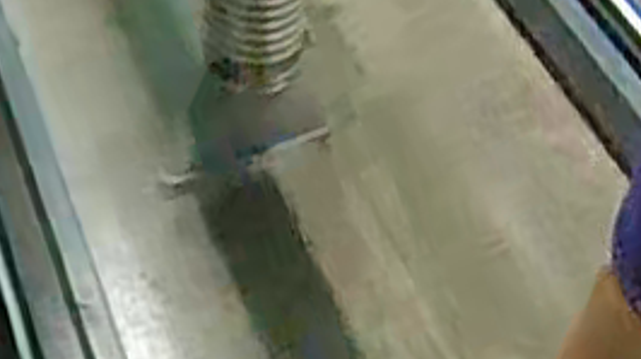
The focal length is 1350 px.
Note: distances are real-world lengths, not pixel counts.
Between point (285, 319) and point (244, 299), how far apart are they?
0.168 feet

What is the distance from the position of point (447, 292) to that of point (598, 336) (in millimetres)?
1179

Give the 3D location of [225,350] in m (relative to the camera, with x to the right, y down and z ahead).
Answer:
(-0.109, 0.196, 1.549)

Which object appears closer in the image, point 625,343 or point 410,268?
point 625,343

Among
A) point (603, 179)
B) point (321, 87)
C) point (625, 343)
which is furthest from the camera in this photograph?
point (321, 87)

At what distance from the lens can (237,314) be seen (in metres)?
1.56

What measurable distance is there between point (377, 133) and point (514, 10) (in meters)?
0.31

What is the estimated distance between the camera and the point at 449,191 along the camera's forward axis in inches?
66.38

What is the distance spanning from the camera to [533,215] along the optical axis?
5.498 ft

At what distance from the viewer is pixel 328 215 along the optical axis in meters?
1.61

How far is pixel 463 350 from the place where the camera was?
1.53 meters

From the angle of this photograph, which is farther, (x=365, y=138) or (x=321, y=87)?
(x=321, y=87)

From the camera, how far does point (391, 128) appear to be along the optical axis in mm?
1722

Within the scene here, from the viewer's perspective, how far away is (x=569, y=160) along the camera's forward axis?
5.750 feet

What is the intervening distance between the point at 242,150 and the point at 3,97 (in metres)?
0.38

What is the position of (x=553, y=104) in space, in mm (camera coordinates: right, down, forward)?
(307, -99, 1805)

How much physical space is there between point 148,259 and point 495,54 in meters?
0.59

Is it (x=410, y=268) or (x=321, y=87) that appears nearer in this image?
(x=410, y=268)

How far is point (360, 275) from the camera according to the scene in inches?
61.80

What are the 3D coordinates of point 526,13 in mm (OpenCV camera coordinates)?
(283, -229, 1870)

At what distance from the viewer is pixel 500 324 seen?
155.7cm

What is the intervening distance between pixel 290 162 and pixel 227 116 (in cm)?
9.5

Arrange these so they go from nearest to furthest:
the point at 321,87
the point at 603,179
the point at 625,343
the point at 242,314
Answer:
the point at 625,343 → the point at 242,314 → the point at 603,179 → the point at 321,87
